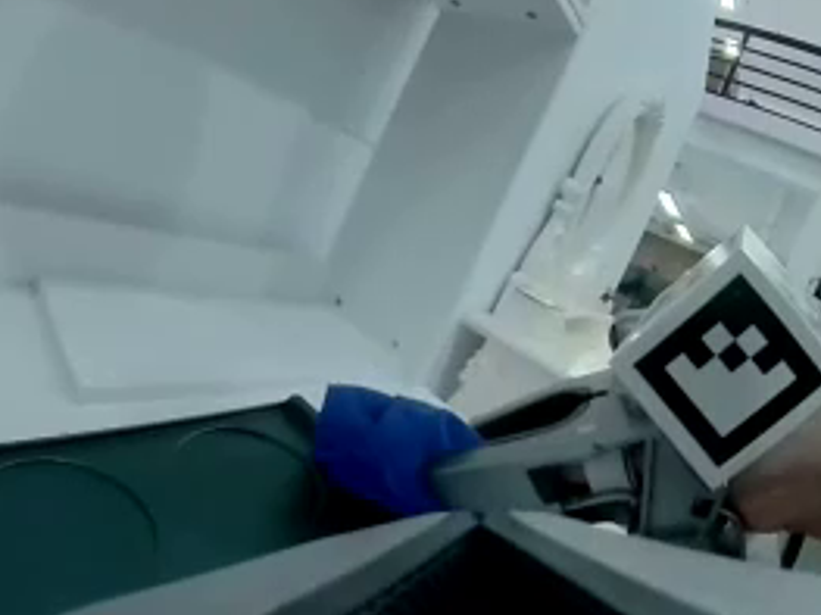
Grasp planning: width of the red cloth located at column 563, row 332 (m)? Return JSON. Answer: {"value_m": null}
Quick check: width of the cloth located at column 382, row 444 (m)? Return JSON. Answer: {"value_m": 0.066}
